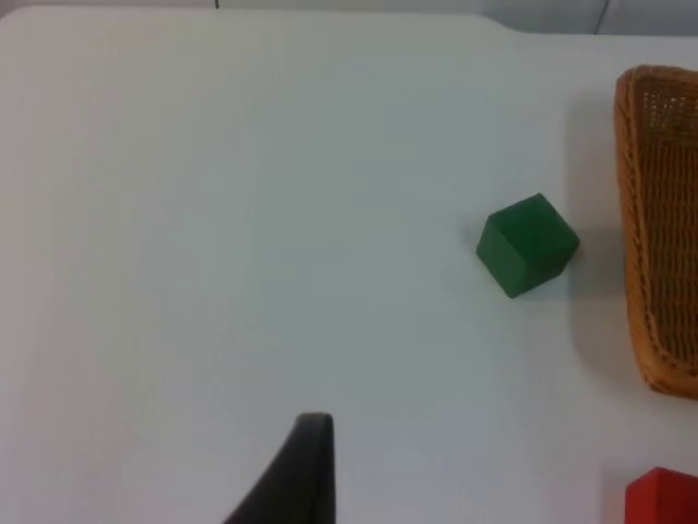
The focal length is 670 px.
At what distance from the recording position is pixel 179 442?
442 mm

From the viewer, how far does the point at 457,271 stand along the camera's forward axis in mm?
524

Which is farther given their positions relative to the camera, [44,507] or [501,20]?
[501,20]

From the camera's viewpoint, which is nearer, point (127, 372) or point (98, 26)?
point (127, 372)

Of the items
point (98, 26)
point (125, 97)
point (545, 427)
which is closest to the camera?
point (545, 427)

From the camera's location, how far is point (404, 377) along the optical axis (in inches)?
18.68

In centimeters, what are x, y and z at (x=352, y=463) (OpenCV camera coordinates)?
(0.0, 12.4, 44.0)

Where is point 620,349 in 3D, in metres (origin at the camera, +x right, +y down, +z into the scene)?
(0.195, 0.056, 0.494)

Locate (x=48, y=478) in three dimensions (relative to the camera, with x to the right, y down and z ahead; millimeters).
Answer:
(-192, 129, 425)

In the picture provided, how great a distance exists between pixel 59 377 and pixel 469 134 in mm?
389

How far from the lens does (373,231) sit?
540 mm

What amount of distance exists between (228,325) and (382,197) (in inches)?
6.68

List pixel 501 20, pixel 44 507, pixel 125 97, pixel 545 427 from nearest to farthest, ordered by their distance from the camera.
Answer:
1. pixel 44 507
2. pixel 545 427
3. pixel 125 97
4. pixel 501 20

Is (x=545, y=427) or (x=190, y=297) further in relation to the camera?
(x=190, y=297)

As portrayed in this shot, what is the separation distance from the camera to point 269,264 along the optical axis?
1.702 feet

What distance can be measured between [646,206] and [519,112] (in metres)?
0.144

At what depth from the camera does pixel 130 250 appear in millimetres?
519

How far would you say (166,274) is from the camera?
1.671 feet

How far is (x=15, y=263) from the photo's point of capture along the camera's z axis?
508 millimetres

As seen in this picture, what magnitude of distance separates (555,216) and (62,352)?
366 millimetres

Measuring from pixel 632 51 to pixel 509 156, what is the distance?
200 mm

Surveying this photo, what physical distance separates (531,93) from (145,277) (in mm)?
389

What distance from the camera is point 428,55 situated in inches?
25.81
